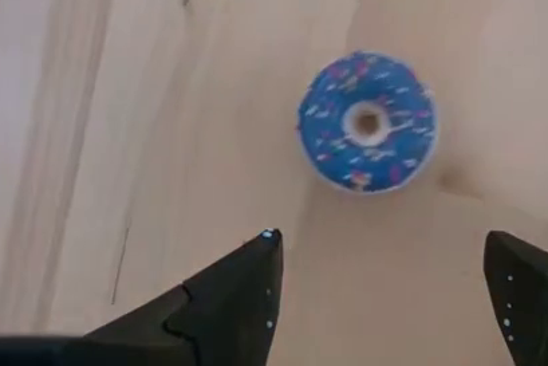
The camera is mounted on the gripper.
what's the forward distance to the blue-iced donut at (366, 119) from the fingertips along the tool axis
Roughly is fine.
5 cm
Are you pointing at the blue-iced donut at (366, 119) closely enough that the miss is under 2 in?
yep
